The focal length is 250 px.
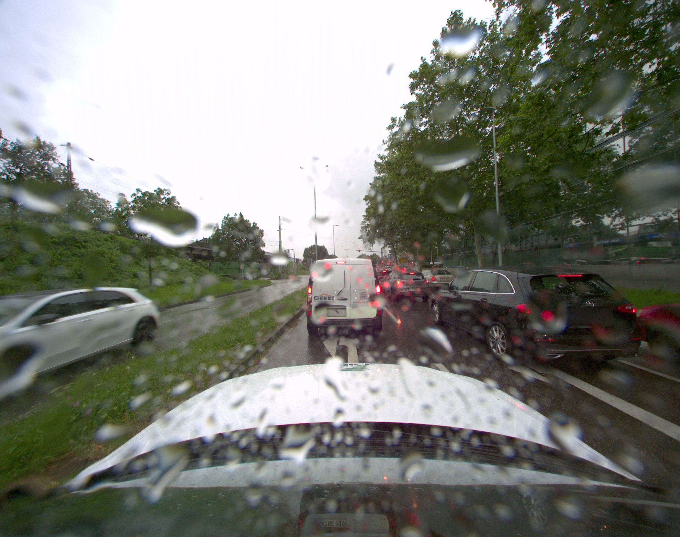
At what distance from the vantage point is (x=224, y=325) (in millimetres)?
6816

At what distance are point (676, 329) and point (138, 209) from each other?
22.4 m

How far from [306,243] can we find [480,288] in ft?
12.4

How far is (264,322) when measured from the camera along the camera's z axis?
6248mm

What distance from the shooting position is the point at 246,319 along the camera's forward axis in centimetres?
658

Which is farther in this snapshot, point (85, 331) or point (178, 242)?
point (178, 242)

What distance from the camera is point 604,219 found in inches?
1296

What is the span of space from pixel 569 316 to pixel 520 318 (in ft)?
1.91

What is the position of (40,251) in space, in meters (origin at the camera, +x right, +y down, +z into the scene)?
(-22.20, -1.09, 18.59)

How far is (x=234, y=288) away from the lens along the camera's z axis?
23085mm

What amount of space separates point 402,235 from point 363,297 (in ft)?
94.1

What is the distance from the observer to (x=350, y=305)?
5.57 m

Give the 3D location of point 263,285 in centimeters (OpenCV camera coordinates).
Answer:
(-948, 218, 2973)

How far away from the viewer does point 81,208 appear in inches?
2290

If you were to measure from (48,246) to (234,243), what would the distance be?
15771 mm

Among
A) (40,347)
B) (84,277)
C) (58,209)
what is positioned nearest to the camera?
(40,347)

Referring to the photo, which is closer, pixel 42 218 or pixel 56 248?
pixel 56 248

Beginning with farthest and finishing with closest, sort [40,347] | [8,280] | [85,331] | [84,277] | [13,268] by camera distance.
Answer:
[84,277] → [13,268] → [8,280] → [85,331] → [40,347]

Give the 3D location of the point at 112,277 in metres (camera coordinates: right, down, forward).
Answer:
(-18.08, 0.83, 19.84)

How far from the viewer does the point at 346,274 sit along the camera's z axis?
5599 millimetres

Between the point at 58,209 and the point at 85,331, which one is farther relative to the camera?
the point at 58,209

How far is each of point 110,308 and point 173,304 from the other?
6.30 feet

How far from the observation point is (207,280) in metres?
29.3
